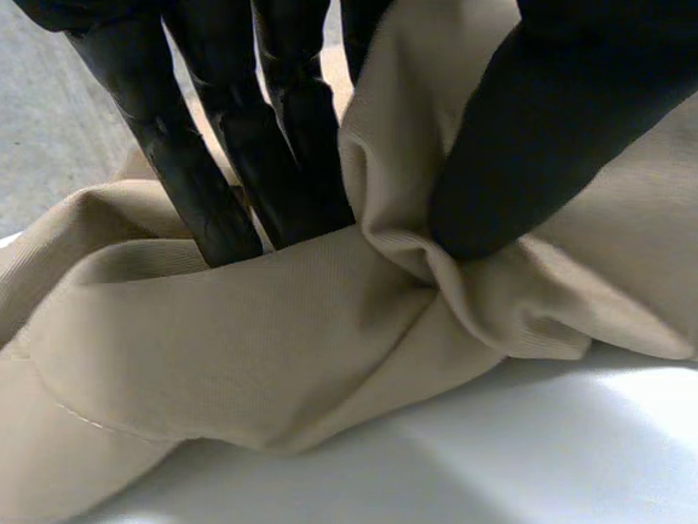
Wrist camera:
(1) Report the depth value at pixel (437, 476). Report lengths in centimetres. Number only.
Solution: 22.8
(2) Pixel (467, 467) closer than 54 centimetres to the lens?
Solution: Yep.
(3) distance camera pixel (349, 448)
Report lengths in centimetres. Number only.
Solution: 24.4
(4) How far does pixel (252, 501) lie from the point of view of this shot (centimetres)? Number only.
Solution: 22.9
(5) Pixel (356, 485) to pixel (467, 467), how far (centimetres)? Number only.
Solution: 5.5
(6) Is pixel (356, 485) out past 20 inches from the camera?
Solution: Nope.
